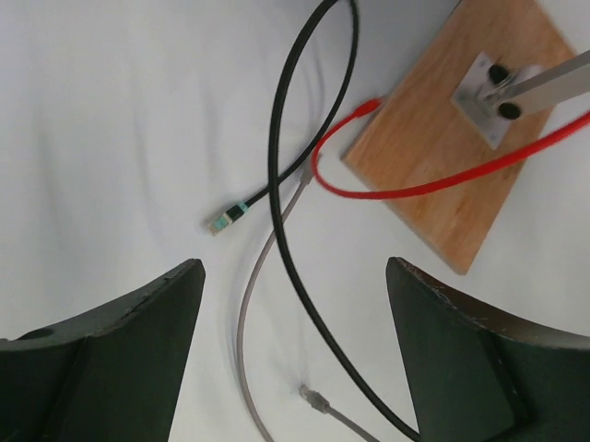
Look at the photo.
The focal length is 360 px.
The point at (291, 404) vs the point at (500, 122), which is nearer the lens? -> the point at (291, 404)
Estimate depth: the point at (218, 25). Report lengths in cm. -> 37.2 centimeters
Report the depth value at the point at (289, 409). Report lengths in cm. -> 37.1 centimeters
